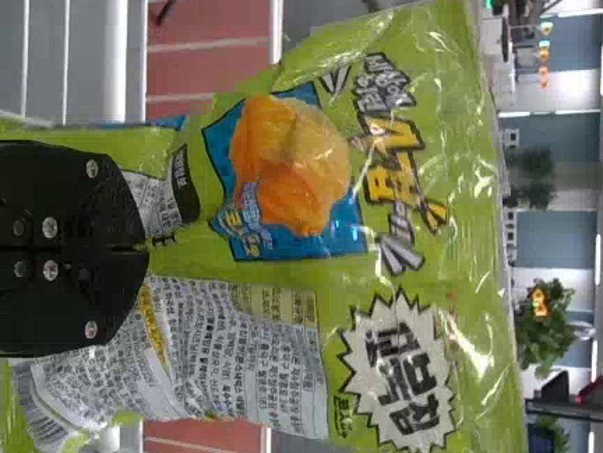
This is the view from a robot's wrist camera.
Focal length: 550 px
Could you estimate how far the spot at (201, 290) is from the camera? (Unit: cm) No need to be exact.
about 17 cm

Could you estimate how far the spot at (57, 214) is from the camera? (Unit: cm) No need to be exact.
about 14 cm

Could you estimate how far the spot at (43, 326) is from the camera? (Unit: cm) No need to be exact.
about 13 cm

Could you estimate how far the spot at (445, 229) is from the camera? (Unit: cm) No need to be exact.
about 15 cm

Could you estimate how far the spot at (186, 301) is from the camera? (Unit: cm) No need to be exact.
about 18 cm

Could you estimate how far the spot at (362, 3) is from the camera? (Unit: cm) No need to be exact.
about 140 cm

